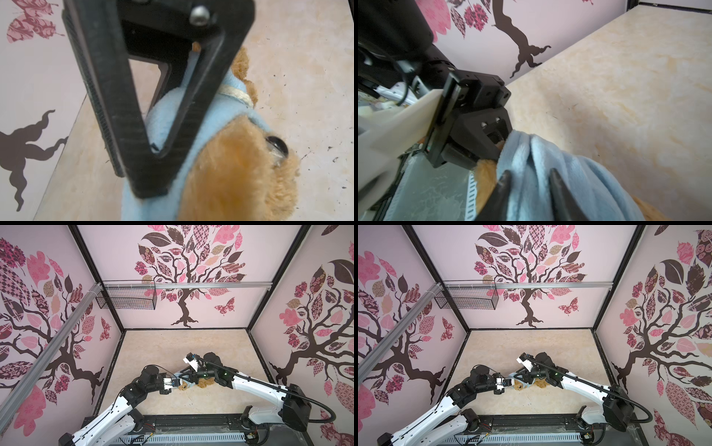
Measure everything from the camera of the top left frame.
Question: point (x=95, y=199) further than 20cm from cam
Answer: Yes

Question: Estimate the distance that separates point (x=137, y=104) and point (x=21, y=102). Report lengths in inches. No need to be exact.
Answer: 26in

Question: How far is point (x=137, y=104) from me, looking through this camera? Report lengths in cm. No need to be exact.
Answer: 6cm

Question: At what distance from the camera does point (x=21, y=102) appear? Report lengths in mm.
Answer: 597mm

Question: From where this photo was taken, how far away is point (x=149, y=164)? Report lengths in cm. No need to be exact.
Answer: 7cm

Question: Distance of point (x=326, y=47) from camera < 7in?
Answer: No

